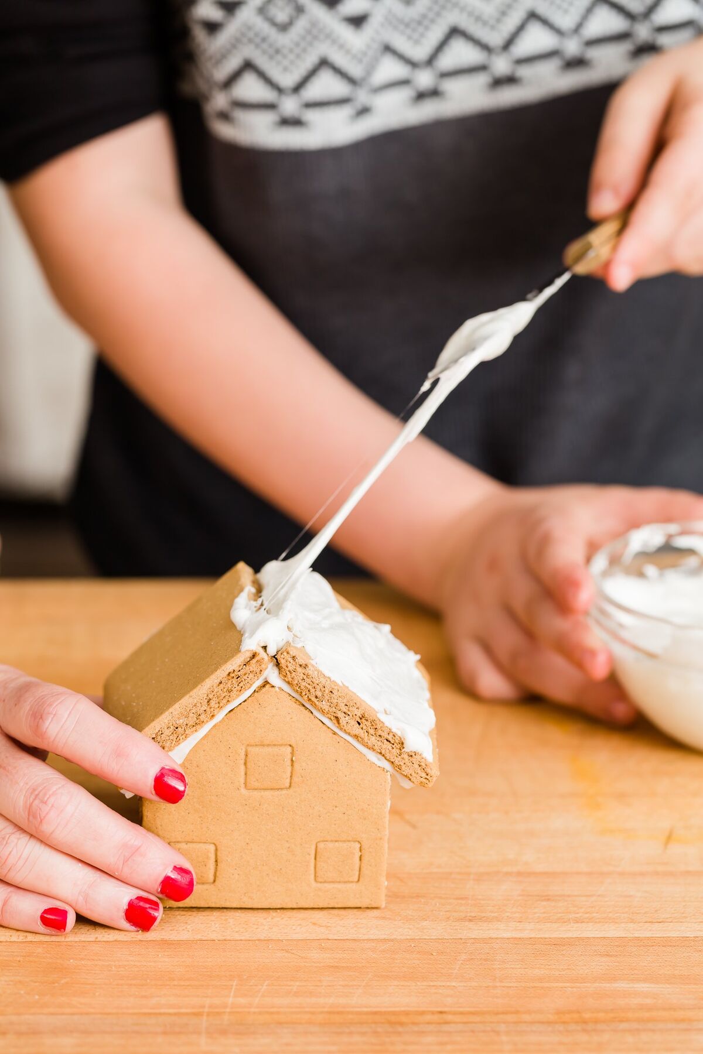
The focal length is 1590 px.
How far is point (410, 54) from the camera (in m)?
0.821
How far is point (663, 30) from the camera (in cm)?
82.0
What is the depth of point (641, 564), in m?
0.752
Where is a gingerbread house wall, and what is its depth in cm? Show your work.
Position in the image: (279, 811)
Endpoints: (184, 763), (385, 869)
Size in the image = √((385 - 184)² + (869 - 763)²) = 227 px
Actual size ≈ 8.2 cm
Distance from the camera = focal length × actual size / size in the image = 1590 × 8.2 / 227 = 57.4 cm
